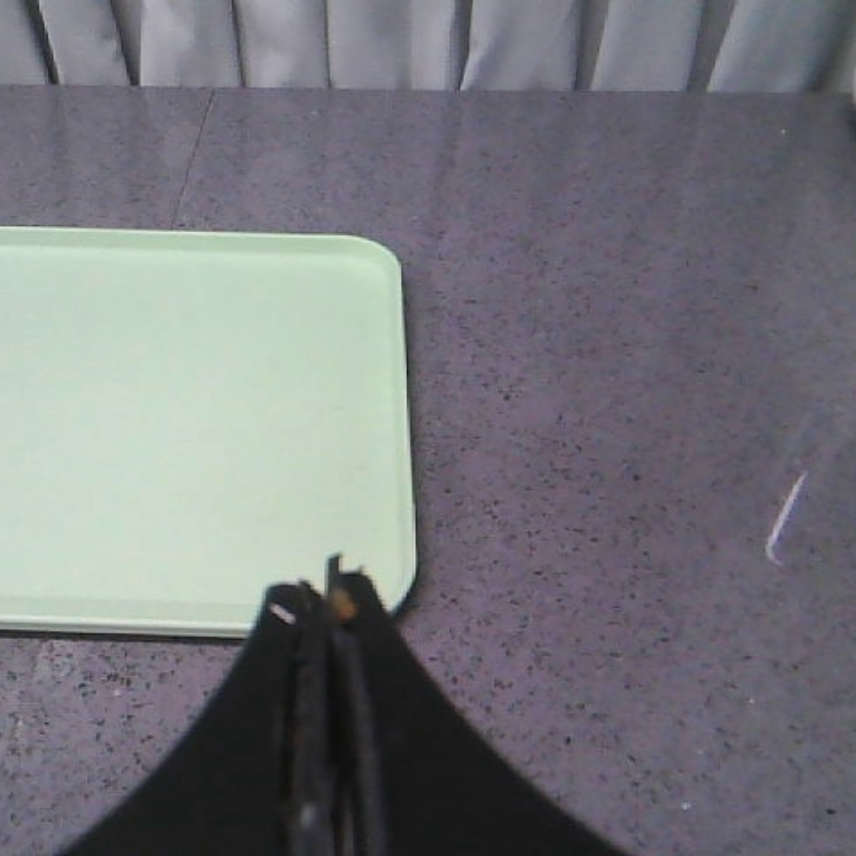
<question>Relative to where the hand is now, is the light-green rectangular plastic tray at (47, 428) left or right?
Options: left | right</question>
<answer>left</answer>
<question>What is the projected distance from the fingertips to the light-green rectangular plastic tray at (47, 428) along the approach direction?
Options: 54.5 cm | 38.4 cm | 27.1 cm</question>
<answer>27.1 cm</answer>
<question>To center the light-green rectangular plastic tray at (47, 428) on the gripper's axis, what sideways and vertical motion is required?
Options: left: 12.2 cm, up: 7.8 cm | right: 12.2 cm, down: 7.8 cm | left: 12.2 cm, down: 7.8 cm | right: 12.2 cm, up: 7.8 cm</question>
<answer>left: 12.2 cm, down: 7.8 cm</answer>
